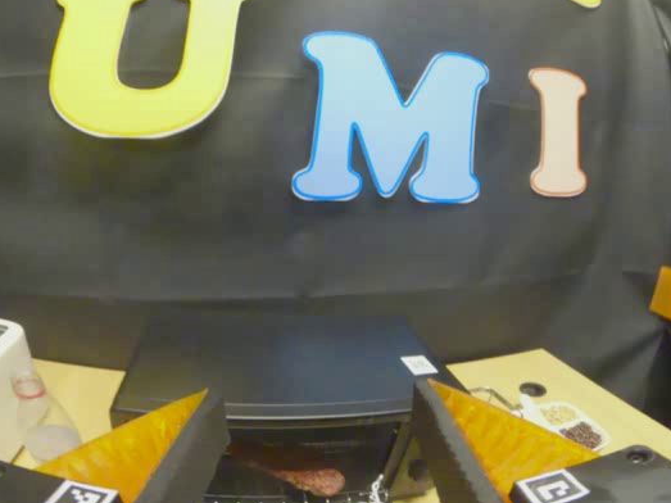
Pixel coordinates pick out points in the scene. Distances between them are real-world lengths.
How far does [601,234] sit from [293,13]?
85.7 cm

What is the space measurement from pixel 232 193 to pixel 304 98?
20.7 cm

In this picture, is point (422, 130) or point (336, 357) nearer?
point (336, 357)

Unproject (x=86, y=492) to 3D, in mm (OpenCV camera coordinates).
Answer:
(-54, 65, 65)

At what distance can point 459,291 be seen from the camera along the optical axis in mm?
764

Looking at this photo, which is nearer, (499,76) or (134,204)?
(134,204)

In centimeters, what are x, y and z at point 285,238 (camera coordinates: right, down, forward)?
(-8.0, -2.4, 65.7)

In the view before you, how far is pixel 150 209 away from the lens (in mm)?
587

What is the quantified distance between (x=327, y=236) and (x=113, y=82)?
44.9 cm

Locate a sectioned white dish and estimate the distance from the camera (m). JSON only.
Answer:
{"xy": [563, 422], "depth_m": 0.538}

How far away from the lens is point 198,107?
55.8 centimetres

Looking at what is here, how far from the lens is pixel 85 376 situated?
592mm

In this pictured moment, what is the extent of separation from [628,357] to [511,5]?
3.183 ft

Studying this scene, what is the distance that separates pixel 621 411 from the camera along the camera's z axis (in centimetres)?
56.0

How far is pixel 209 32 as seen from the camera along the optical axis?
0.53m

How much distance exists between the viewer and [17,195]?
0.51m

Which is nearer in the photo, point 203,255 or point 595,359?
point 203,255

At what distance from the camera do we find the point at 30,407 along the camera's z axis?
0.26 meters
